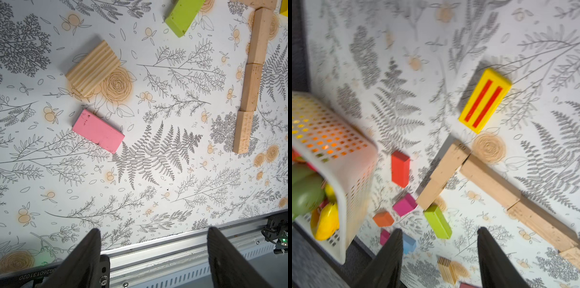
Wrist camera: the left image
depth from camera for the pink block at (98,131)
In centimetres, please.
20.5
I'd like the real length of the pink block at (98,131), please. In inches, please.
2.4
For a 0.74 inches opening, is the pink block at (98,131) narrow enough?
nope
